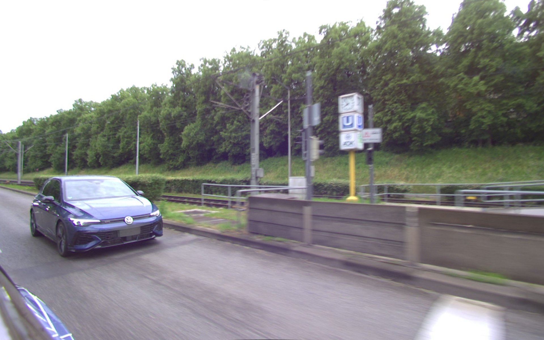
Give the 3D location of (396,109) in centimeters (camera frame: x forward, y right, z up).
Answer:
(2761, 1259, 566)

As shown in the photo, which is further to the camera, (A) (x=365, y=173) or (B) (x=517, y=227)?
(A) (x=365, y=173)

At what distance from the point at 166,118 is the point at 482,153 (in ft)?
138

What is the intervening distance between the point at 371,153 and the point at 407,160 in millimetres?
4258

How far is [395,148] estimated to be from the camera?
1129 inches

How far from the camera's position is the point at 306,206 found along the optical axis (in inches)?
199

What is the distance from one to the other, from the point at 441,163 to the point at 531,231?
2518 centimetres

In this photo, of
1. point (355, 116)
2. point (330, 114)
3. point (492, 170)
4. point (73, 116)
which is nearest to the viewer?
point (355, 116)

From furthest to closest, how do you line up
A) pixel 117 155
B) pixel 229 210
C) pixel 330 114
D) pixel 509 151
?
1. pixel 117 155
2. pixel 330 114
3. pixel 509 151
4. pixel 229 210

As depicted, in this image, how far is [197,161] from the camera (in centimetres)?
4467

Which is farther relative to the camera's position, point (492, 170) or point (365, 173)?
point (365, 173)

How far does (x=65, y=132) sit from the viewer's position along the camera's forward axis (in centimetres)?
7159

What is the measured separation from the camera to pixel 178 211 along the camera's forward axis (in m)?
8.63

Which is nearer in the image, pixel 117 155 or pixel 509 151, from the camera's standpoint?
pixel 509 151

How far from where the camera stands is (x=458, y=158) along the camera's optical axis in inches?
973

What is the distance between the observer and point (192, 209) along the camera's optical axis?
9943 mm

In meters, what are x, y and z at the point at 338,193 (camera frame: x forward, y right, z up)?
(18.39, 4.59, -1.58)

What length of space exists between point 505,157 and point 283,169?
66.7 feet

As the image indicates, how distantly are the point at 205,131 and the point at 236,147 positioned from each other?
741 cm

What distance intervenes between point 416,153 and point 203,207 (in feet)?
79.8

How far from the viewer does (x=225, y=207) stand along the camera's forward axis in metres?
10.2

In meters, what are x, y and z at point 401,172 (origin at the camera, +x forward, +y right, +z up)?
(25.74, 12.18, -0.33)

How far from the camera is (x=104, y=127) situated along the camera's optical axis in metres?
61.1
